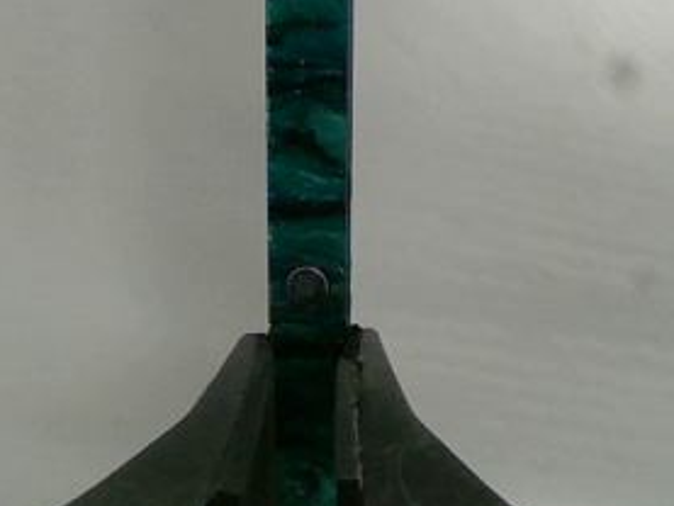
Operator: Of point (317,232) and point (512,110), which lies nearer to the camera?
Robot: Point (317,232).
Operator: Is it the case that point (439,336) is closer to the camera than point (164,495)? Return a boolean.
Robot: False
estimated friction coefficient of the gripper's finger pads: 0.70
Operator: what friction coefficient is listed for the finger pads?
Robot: the finger pads' friction coefficient is listed as 0.70.
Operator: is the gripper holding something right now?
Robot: yes, there's something held between its two fingers.
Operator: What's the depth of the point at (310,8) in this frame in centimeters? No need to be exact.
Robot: About 12 cm.
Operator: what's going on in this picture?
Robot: two dark gripper fingers are holding a flat, marbled green strip with a round rivet in it, against a plain pale grey background.
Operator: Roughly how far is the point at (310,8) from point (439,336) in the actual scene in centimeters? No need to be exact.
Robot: About 11 cm.
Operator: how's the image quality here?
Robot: a bit soft and grainy
